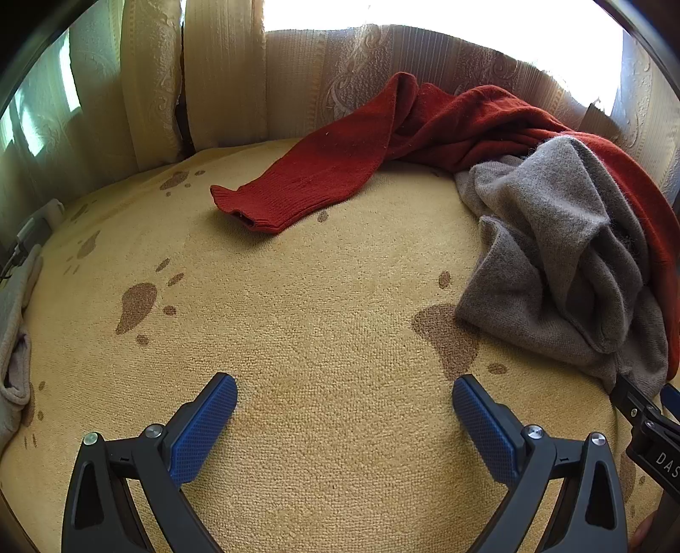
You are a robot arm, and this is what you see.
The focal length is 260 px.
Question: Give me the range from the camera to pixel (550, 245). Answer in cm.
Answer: Pixel (550, 245) has a depth from the camera of 10.3 centimetres.

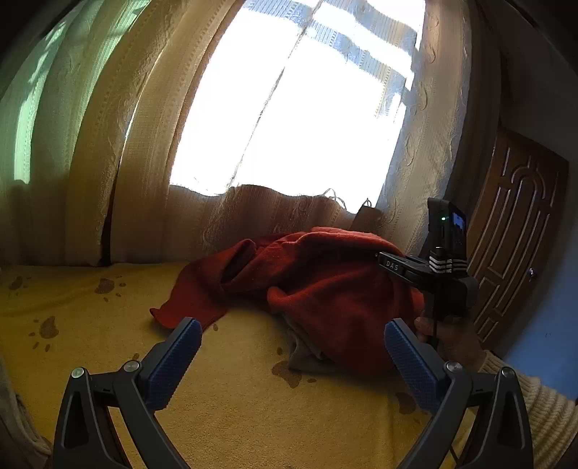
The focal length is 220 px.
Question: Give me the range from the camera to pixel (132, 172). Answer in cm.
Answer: Pixel (132, 172) has a depth from the camera of 25.5 centimetres.

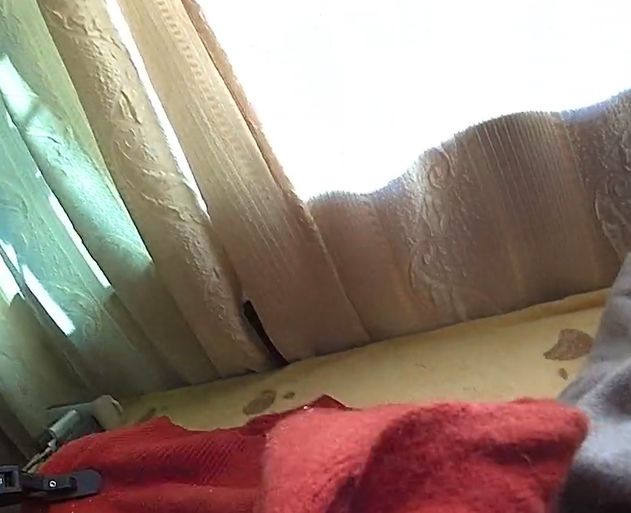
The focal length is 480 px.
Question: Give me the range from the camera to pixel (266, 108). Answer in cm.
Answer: Pixel (266, 108) has a depth from the camera of 38.7 centimetres.

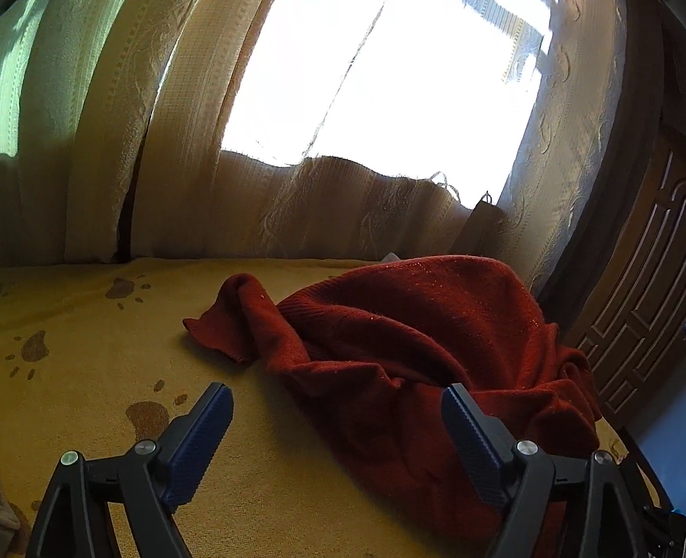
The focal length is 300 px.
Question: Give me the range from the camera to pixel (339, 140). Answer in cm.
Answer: Pixel (339, 140) has a depth from the camera of 38.2 centimetres.

